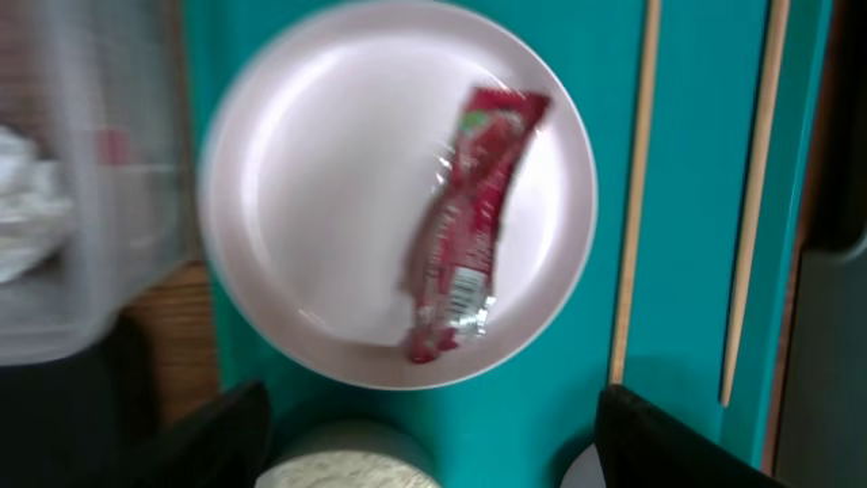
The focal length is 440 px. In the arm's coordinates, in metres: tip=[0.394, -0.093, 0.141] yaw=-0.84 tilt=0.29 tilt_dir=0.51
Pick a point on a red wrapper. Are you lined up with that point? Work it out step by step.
Red wrapper: pixel (461, 222)
Spot straight below the gripper: (415, 264)
Gap right in the image ≈ 0.022 m
Gap up in the image ≈ 0.023 m
Image right, in the arm's axes = (cos(yaw), sin(yaw)) = (cos(-0.84), sin(-0.84)) = (0.667, -0.745)
Image up, in the arm's axes = (-sin(yaw), cos(yaw)) = (0.745, 0.667)
Move = gap right · image right + gap up · image up = 0.022 · (0.667, -0.745) + 0.023 · (0.745, 0.667) = (0.032, -0.001) m
Target = tip + move = (0.394, -0.093) + (0.032, -0.001) = (0.426, -0.094) m
Distance to move = √(0.032² + (-0.001)²) = 0.032 m
Lined up (within 0.02 m)? 0.032 ≥ 0.02, so no
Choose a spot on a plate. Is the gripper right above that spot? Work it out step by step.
Plate: pixel (312, 204)
Spot straight below the gripper: (415, 264)
Gap right in the image ≈ -0.053 m
Gap up in the image ≈ 0.031 m
Image right, in the arm's axes = (cos(yaw), sin(yaw)) = (cos(-0.84), sin(-0.84)) = (0.667, -0.745)
Image up, in the arm's axes = (-sin(yaw), cos(yaw)) = (0.745, 0.667)
Move = gap right · image right + gap up · image up = -0.053 · (0.667, -0.745) + 0.031 · (0.745, 0.667) = (-0.012, 0.060) m
Target = tip + move = (0.394, -0.093) + (-0.012, 0.060) = (0.382, -0.033) m
Distance to move = √((-0.012)² + 0.060²) = 0.061 m
Lined up (within 0.02 m)? 0.061 ≥ 0.02, so no
